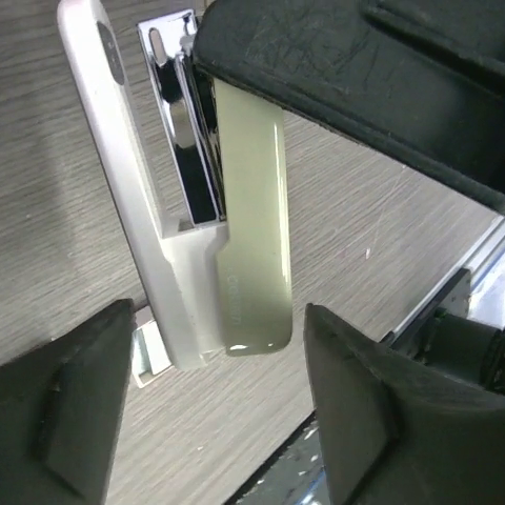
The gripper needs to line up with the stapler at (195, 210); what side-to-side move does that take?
5 mm left
